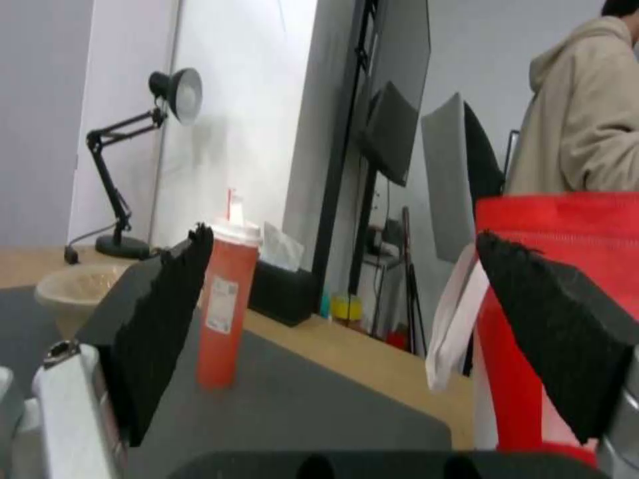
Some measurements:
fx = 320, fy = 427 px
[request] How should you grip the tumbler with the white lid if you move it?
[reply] Gently around its sides, keeping it upright.
[request] How far away does pixel x=96, y=142 sit from the point where this was shot, in cm?
[reply] Roughly 101.0cm.
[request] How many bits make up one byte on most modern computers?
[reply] Eight bits.
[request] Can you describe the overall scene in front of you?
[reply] You are looking across a wooden table with a dark grey mat, between two dark gripper fingers. On the table are a pale bowl, a reddish-orange tumbler, a black tissue box, a black desk lamp and a bright red bag-like item on the right. Behind it are pale walls, some dark screens or panels, and a person in a beige hoodie.
[request] Next: pixel x=511, y=80 or the red cup at x=225, y=300, which is closer to the camera?
[reply] I'd say the red cup at x=225, y=300.
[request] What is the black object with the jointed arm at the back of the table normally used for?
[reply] It is a desk lamp, used to light up a work area.
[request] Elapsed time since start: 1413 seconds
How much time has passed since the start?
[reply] 1413 seconds have passed since the start.
